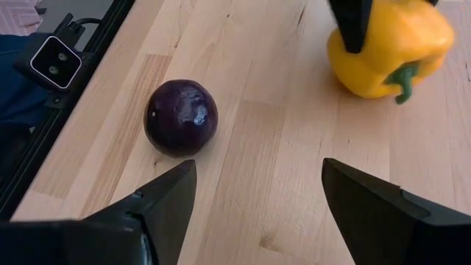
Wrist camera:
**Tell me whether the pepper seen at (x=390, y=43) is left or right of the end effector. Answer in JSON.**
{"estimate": "right"}

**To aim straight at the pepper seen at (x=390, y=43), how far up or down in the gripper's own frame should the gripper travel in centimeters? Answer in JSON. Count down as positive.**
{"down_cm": -5.7}

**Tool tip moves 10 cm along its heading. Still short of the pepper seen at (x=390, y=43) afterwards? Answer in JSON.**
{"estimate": false}

